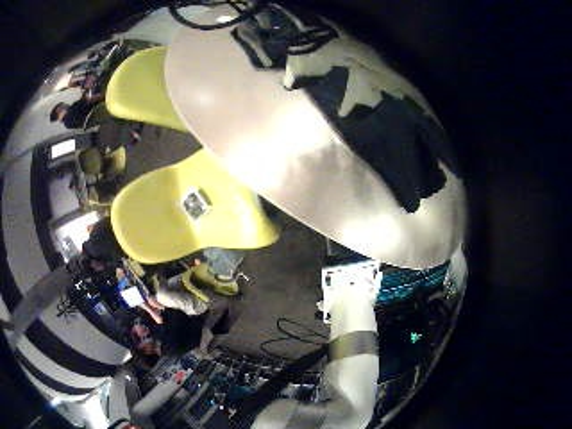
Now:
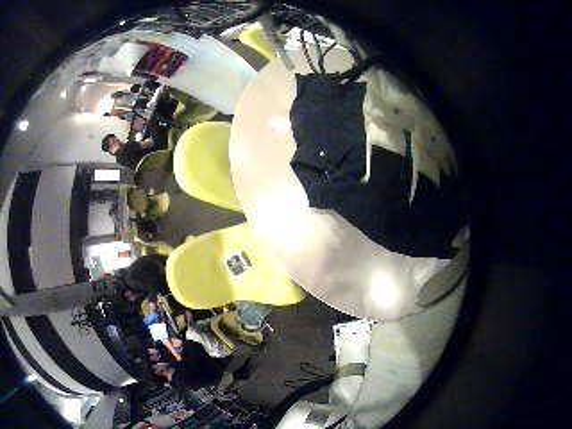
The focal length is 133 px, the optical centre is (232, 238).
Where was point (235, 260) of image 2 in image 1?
[191, 199]
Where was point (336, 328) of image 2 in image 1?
[326, 274]
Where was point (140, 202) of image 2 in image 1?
[94, 164]
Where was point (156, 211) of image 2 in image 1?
[113, 170]
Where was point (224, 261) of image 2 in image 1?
[179, 203]
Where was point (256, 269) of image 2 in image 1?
[217, 207]
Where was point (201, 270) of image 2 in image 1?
[152, 217]
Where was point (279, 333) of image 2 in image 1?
[255, 282]
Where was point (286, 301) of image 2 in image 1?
[257, 243]
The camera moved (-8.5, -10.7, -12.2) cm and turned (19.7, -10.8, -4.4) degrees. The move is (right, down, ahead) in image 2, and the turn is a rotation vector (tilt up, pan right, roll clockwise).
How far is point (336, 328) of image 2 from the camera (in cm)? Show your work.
In image 1: (326, 274)
Lens distortion: too large to triangulate
Depth ~ 27.8 cm
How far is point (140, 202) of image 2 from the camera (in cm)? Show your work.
In image 1: (94, 164)
Lens distortion: too large to triangulate
Depth ~ 195.7 cm
